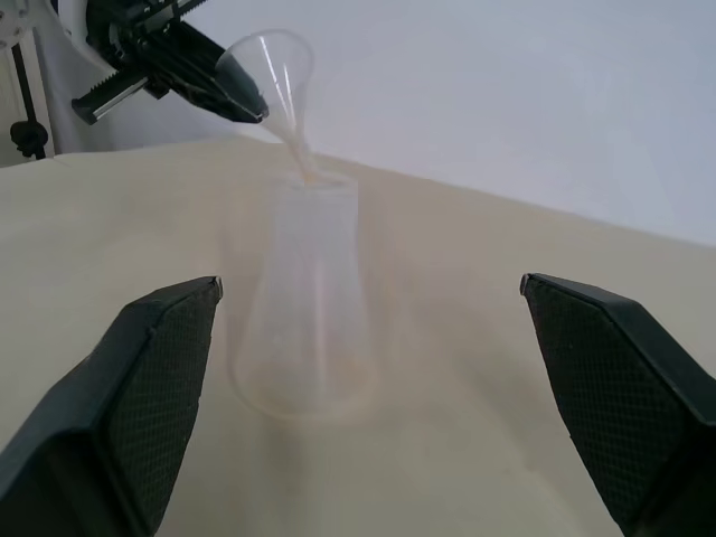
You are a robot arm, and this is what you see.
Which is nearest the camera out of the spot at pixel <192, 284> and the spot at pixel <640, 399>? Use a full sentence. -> Comparing how far the spot at pixel <192, 284> and the spot at pixel <640, 399> are from the camera, the nearer is the spot at pixel <640, 399>.
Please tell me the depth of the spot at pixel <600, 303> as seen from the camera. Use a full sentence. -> Looking through the camera, the spot at pixel <600, 303> is about 74 millimetres away.
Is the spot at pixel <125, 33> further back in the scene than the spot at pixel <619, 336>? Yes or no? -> Yes
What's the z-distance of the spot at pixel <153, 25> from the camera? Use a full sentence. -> From the look of it, the spot at pixel <153, 25> is 227 millimetres from the camera.
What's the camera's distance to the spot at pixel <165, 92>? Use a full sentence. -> The camera is separated from the spot at pixel <165, 92> by 252 millimetres.
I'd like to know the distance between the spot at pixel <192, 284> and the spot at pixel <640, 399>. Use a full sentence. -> Measured in 3D, the distance from the spot at pixel <192, 284> to the spot at pixel <640, 399> is 84 millimetres.
